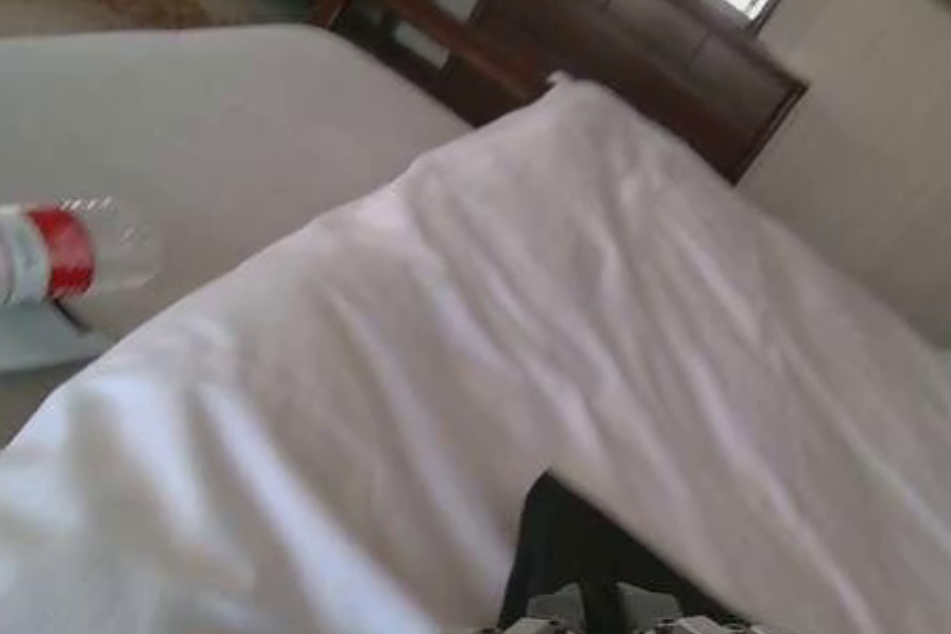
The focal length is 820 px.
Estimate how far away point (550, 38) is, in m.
2.955
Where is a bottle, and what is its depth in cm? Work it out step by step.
Position in the image: (15, 254)
Edges: (16, 207), (27, 302)
Apparent span = sqrt((27 - 16)^2 + (302 - 207)^2) = 96 px
Physical span ≈ 6.0 cm
Distance = focal length * physical span / apparent span = 820 * 6.0 / 96 = 51.2 cm
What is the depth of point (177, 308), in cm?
38.1
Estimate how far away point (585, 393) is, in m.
0.533
